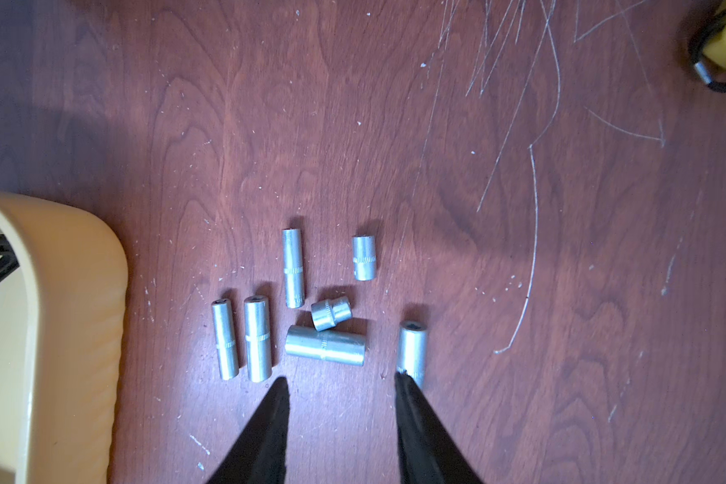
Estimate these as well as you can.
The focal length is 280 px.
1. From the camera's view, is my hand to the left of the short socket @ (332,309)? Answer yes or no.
no
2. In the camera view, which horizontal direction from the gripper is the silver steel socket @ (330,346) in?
left
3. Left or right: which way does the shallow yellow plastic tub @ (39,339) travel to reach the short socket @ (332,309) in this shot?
right
